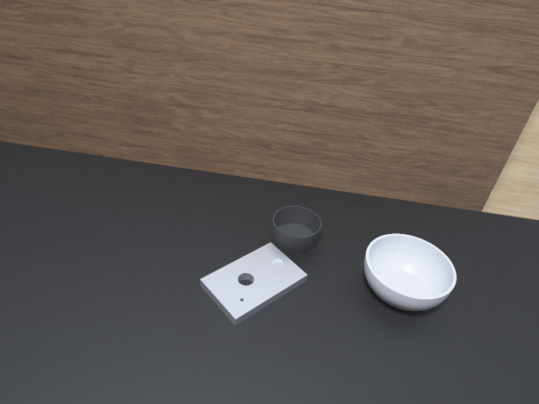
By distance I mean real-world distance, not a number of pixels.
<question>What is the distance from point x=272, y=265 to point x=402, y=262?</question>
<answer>16.8 cm</answer>
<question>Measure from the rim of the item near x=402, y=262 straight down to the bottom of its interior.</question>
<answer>4.0 cm</answer>
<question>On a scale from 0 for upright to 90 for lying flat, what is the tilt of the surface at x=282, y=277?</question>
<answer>90°</answer>
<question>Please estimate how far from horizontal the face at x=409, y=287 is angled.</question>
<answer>0°</answer>
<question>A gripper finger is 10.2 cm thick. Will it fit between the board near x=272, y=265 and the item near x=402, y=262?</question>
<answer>No</answer>
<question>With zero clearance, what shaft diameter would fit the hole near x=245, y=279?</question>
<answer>2.0 cm</answer>
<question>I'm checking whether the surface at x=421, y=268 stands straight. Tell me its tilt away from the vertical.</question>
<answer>40°</answer>
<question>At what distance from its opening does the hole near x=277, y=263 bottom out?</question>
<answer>0.6 cm</answer>
